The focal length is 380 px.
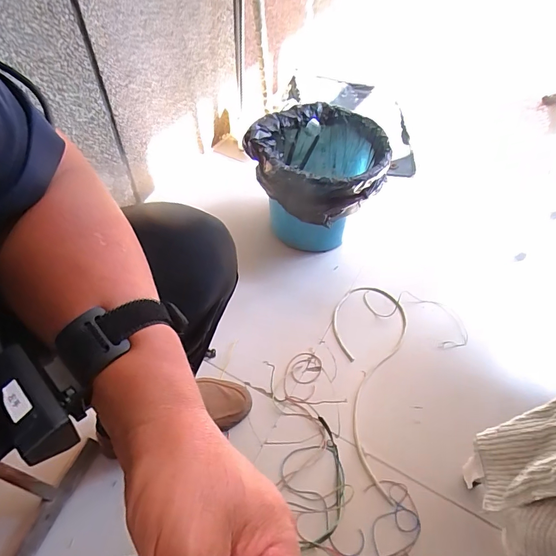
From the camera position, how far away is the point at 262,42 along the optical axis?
112.5cm

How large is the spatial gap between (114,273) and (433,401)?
0.66 m

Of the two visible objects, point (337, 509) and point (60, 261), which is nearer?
point (60, 261)

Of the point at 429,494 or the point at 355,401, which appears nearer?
the point at 429,494

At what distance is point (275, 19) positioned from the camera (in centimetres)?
124.3

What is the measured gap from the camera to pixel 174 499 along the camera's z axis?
0.597ft

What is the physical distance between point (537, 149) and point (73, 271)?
1413 mm

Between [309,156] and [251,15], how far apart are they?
1.733 ft

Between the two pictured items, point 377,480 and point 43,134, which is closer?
point 43,134

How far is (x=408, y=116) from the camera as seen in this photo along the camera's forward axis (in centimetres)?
122.7

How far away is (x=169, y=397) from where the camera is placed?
0.714 feet

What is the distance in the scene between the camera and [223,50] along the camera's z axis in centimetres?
111.6

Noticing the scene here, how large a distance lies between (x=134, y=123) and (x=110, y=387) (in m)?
0.86

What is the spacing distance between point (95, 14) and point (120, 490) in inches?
34.00

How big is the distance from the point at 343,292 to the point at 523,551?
55.6 centimetres

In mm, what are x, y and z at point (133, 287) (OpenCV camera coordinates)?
(-96, 6, 256)

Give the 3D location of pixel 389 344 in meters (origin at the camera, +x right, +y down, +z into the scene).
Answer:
(0.231, 0.138, 0.796)

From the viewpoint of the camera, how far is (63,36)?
0.69m

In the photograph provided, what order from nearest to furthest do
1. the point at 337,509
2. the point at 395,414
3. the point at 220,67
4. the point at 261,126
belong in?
the point at 337,509 < the point at 395,414 < the point at 261,126 < the point at 220,67

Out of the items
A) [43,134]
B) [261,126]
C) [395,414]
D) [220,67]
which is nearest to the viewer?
[43,134]

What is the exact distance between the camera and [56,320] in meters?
0.24

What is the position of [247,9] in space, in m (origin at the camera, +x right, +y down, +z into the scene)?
(-0.091, -0.793, 1.132)

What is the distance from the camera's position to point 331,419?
69.5 cm
